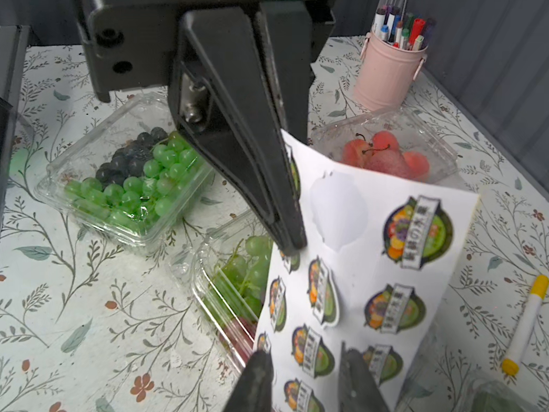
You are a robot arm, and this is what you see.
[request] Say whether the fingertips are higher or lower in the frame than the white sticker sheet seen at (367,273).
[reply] lower
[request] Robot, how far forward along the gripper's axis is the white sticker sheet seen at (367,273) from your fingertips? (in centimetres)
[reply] approx. 1.8 cm
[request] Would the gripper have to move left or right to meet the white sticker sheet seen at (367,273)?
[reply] right
